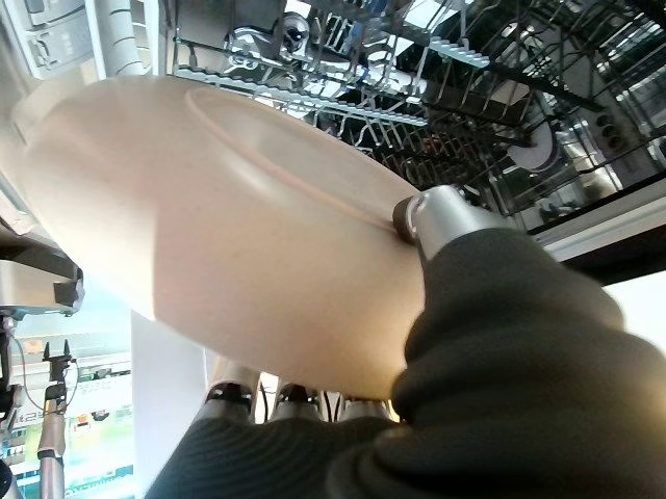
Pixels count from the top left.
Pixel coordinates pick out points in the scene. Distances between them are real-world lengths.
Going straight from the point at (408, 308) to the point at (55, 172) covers eleven centimetres.
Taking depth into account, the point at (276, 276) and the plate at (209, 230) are two centimetres apart.
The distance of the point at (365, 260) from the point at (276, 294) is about three centimetres.
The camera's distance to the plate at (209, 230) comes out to eight centimetres.
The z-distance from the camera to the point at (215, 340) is nine centimetres.
